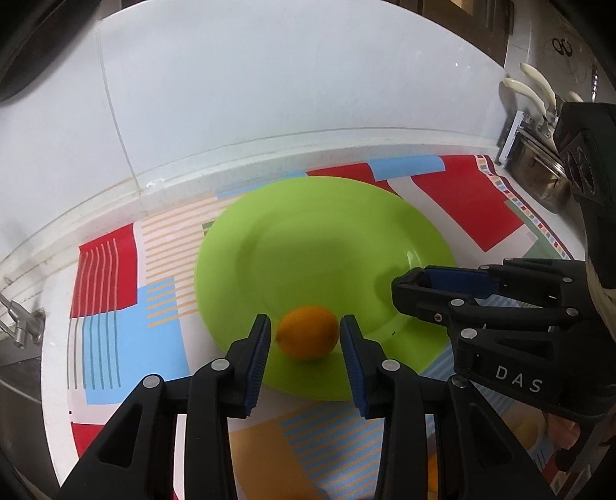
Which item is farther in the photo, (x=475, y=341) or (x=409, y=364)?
(x=409, y=364)

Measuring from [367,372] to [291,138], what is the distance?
248 mm

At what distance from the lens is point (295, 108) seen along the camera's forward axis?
8.54 inches

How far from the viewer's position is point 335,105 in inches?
9.01

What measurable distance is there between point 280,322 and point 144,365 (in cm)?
12.1

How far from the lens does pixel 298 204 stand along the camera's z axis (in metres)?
0.232

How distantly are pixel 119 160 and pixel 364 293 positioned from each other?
269 mm

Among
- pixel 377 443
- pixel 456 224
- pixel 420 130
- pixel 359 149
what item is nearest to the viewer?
pixel 377 443

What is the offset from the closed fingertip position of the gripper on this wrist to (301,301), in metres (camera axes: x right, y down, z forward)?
(-0.003, -0.004, 0.044)

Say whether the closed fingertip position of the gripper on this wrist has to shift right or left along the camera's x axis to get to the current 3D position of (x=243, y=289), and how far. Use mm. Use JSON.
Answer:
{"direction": "left", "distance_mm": 46}

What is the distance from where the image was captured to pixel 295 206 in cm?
23.0

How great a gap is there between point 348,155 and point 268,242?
15.9 cm

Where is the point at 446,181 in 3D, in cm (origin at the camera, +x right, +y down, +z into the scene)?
(21.5, -12.1, 30.1)

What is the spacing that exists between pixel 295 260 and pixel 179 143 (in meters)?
0.168

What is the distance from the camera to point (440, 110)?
0.277 metres

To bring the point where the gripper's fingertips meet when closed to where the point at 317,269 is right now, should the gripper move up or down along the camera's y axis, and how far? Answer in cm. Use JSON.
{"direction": "up", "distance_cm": 2.8}

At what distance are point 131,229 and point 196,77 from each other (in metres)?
0.169

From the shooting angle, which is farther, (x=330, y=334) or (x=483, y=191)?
(x=483, y=191)

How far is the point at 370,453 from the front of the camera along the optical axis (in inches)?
4.26

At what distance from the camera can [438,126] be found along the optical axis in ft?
0.995

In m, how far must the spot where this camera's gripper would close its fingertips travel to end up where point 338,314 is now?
0.045

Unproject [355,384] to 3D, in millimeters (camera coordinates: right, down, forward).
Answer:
(19, 45, 77)

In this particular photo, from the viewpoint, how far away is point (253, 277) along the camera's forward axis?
182mm

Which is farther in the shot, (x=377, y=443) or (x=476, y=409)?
(x=377, y=443)

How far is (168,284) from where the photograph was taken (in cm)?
18.3

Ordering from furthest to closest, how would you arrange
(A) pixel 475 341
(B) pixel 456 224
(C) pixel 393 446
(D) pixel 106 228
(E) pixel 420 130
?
1. (E) pixel 420 130
2. (B) pixel 456 224
3. (D) pixel 106 228
4. (A) pixel 475 341
5. (C) pixel 393 446

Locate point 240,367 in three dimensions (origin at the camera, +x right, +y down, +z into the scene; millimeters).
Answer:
(-24, 39, 78)
